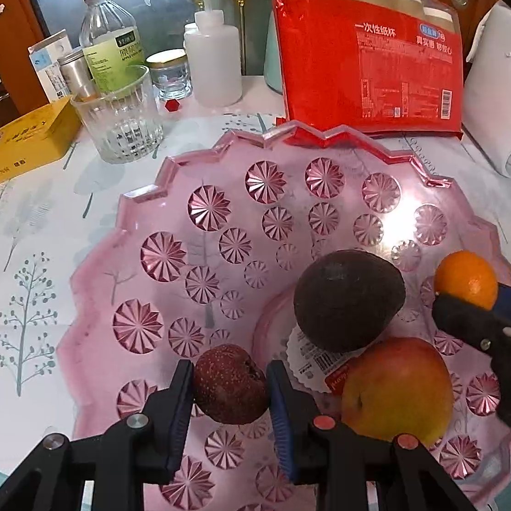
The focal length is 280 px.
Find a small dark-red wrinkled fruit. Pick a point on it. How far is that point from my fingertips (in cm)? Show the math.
Where the fingertips would meet: at (225, 371), depth ≈ 13.1 cm
Small dark-red wrinkled fruit: at (230, 384), depth ≈ 9.9 cm
Ahead = object depth - fingertip depth = 9.9 - 13.1 = -3.2 cm
Right of the fingertips ≈ 0.2 cm
Down from the fingertips ≈ -0.4 cm
Straight-line distance = sqrt(ahead^2 + right^2 + down^2) = sqrt((-3.2)^2 + 0.2^2 + (-0.4)^2) = 3.2 cm
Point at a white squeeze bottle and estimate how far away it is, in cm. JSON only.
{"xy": [214, 63], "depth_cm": 23.8}
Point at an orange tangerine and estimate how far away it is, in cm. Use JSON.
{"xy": [466, 279], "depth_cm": 10.0}
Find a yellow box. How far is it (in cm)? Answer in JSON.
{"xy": [22, 144], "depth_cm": 24.4}
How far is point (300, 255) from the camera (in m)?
0.192
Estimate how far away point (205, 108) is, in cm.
29.1
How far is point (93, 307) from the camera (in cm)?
12.8
